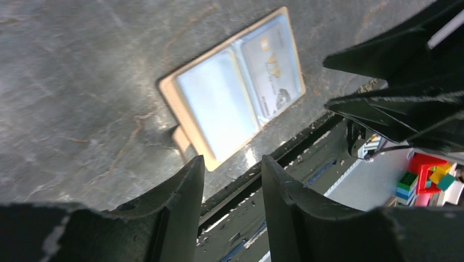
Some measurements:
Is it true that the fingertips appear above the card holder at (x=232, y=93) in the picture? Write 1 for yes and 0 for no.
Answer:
0
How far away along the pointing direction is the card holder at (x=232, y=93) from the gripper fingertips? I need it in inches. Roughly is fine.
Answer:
4 in
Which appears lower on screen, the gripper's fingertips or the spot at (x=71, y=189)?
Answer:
the spot at (x=71, y=189)
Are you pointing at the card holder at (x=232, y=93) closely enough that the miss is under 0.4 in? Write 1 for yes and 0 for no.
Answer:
0
